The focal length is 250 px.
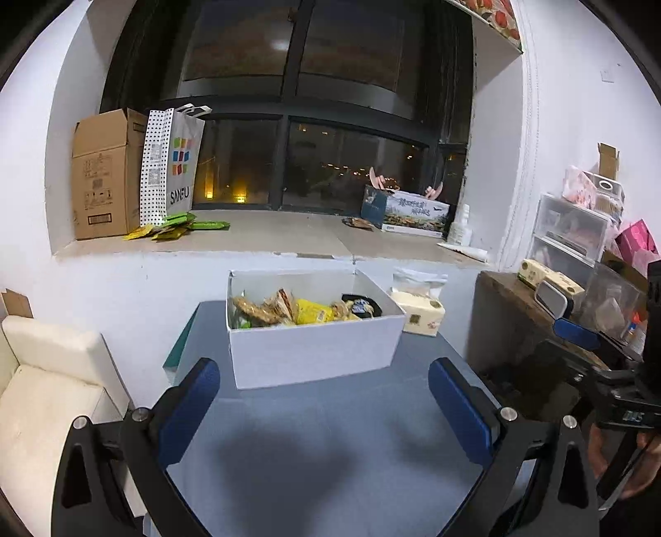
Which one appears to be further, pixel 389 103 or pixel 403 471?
pixel 389 103

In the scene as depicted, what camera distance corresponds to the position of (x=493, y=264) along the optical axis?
0.767 m

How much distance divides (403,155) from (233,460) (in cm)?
128.1

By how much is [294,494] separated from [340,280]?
44.2 cm

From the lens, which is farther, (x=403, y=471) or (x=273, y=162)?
(x=273, y=162)

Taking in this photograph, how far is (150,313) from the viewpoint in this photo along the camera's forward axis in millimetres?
565

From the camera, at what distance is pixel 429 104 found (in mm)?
964

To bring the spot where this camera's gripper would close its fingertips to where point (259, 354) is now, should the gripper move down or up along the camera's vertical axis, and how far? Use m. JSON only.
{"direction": "down", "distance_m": 0.062}

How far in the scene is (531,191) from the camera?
0.625 meters

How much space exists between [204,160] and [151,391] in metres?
0.942

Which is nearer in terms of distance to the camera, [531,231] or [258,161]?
[531,231]

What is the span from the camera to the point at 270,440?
0.293 m

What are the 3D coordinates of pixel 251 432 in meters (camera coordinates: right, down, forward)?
(-0.103, 0.203, 0.299)

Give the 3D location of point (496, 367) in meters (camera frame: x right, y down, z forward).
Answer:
(0.928, 0.445, 1.101)

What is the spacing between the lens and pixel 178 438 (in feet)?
0.218

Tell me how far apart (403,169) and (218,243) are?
3.091ft

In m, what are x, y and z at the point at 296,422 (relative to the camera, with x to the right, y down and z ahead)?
(-0.043, 0.197, 0.328)

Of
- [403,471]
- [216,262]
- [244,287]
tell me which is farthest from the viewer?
[216,262]

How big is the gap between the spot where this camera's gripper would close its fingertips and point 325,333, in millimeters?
237

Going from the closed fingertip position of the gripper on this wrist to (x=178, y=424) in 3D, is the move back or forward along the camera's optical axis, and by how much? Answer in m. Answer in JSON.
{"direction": "back", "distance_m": 0.061}

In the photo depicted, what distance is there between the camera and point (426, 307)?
1.766 ft

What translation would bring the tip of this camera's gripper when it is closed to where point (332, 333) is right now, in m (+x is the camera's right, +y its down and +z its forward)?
(0.010, 0.035, 0.239)

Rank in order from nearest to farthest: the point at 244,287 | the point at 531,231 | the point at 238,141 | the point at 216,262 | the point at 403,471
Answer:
the point at 403,471 → the point at 244,287 → the point at 216,262 → the point at 531,231 → the point at 238,141

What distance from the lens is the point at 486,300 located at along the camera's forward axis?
819 mm

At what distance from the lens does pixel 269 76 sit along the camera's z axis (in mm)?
798

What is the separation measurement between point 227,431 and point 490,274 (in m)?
0.839

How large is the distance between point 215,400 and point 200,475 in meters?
0.132
